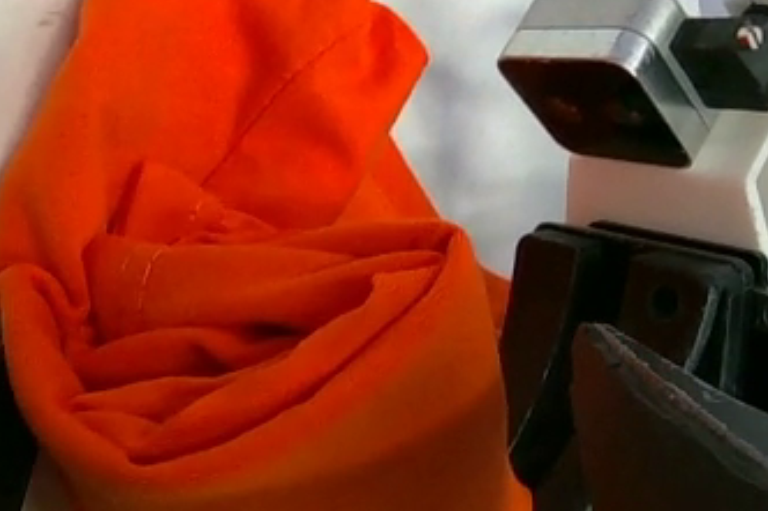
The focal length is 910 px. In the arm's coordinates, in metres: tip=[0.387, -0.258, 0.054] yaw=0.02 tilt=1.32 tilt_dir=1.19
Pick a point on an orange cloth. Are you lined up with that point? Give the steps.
Orange cloth: at (232, 287)
Going straight down, the gripper lands at: (125, 347)
Offset right in the image: about -0.015 m, after correcting for the viewing angle (in raw pixels, the point is right of the landing spot)
Offset up in the image: about 0.006 m
Image right, in the arm's axes = (cos(yaw), sin(yaw)) = (cos(0.02), sin(0.02)) = (1.000, 0.020)
Image up, in the arm's axes = (-sin(yaw), cos(yaw)) = (-0.020, 1.000)
Move = offset right * image right + offset up * image up = -0.015 * (1.000, 0.020) + 0.006 * (-0.020, 1.000) = (-0.015, 0.006) m
New position = tip + move = (0.387, -0.258) + (-0.015, 0.006) = (0.372, -0.252) m
Length of the move = sqrt((-0.015)^2 + 0.006^2) = 0.016 m
Lined up (within 0.02 m)? 0.016 < 0.02, so yes
